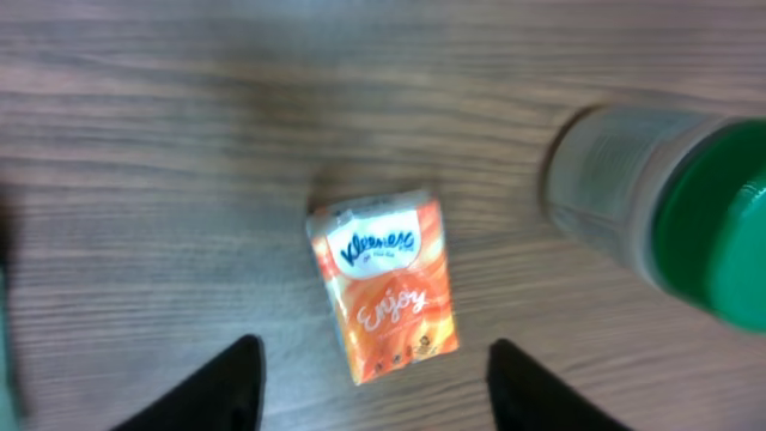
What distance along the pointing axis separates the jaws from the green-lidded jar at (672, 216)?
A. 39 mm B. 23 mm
A

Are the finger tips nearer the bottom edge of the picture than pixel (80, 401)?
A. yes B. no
B

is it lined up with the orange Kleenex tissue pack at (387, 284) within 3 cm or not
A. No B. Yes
B

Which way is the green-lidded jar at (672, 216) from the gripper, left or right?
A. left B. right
B

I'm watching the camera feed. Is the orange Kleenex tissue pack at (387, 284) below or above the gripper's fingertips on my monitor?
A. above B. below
A

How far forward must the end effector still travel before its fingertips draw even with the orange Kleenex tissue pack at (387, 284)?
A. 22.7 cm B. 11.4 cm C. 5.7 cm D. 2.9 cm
C

